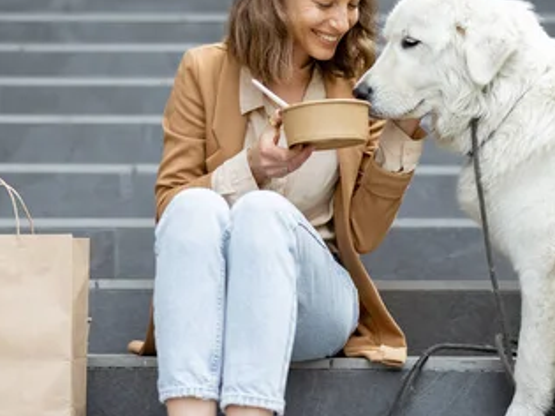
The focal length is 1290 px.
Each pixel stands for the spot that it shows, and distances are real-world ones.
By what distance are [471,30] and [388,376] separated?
0.86 m

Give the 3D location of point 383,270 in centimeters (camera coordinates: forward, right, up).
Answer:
(408, 33, -20)

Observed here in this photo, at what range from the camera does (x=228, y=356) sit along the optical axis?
267 centimetres

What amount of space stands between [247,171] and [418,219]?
1.43 metres

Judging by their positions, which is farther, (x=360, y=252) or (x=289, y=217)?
(x=360, y=252)

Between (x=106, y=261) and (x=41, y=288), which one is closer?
(x=41, y=288)

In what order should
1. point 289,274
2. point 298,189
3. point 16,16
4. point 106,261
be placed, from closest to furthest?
point 289,274, point 298,189, point 106,261, point 16,16

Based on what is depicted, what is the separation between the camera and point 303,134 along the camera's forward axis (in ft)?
8.78

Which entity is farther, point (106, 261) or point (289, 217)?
point (106, 261)

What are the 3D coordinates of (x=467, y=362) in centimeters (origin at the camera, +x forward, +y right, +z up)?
(322, 47, -38)

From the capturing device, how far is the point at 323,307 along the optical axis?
119 inches

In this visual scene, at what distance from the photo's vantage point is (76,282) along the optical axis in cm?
287

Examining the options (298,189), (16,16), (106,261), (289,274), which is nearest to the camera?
(289,274)

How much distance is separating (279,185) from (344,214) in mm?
183

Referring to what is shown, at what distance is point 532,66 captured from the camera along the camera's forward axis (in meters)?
3.15

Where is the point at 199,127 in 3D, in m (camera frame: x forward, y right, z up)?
(3.32, -0.20, 0.21)

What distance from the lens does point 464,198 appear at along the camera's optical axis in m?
3.23

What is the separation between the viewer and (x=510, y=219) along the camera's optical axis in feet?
10.1

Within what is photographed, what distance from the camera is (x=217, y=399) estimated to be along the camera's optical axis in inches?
106

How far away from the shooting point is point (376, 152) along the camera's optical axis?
10.5 feet

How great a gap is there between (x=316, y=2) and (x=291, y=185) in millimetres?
458

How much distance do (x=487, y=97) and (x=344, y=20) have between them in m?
0.40

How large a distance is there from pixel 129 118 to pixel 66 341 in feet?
7.49
